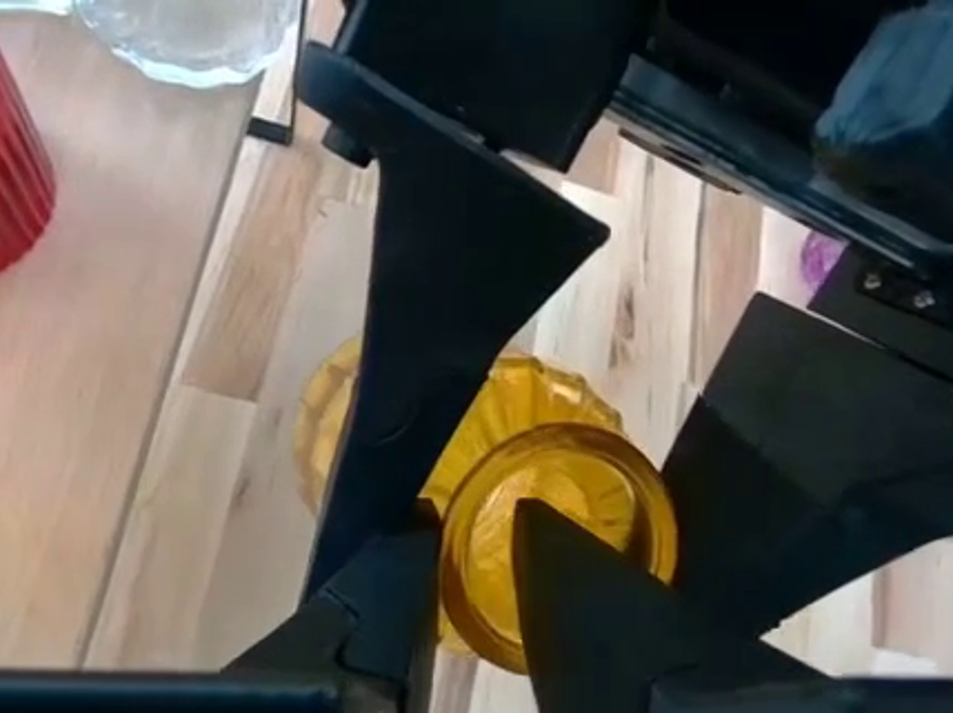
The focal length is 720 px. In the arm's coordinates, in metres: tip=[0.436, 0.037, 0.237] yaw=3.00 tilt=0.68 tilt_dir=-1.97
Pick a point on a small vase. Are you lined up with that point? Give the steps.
Small vase: pixel (540, 445)
Where the gripper would land if lowered straight down: (486, 531)
Gap right in the image ≈ 0.006 m
Gap up in the image ≈ 0.011 m
Image right, in the arm's axes = (cos(yaw), sin(yaw)) = (cos(3.00), sin(3.00)) = (-0.990, 0.141)
Image up, in the arm's axes = (-sin(yaw), cos(yaw)) = (-0.141, -0.990)
Move = gap right * image right + gap up * image up = 0.006 * (-0.990, 0.141) + 0.011 * (-0.141, -0.990) = (-0.007, -0.010) m
Target = tip + move = (0.436, 0.037) + (-0.007, -0.010) = (0.429, 0.027) m
Distance to move = sqrt((-0.007)^2 + (-0.010)^2) = 0.012 m
Lined up (within 0.02 m)? 0.012 < 0.02, so yes
